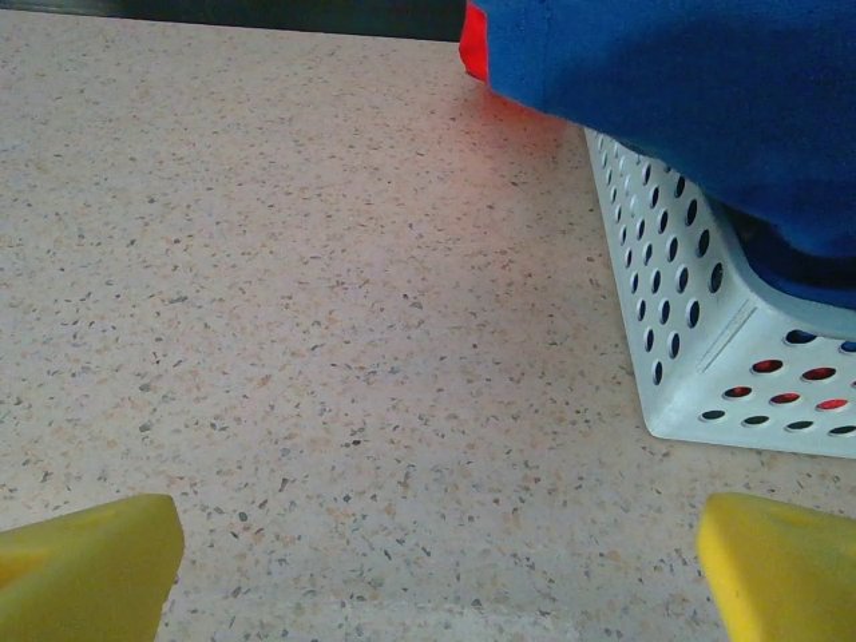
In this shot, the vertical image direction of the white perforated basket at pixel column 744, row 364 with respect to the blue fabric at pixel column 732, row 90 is down.
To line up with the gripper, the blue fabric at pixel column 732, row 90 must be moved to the left in this image.
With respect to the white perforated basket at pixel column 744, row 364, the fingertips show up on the left side of the frame.
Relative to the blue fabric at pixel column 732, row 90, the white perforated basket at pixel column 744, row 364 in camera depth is farther.
